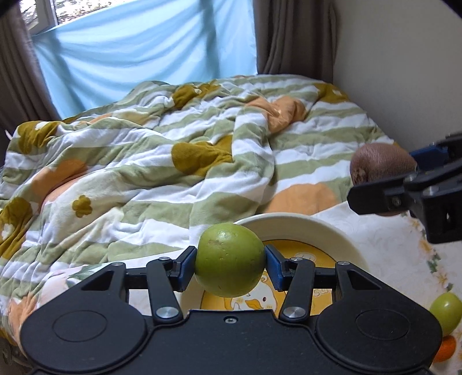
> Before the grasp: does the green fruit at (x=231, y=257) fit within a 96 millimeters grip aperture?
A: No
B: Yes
B
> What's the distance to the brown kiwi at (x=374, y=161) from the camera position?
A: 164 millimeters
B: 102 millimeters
B
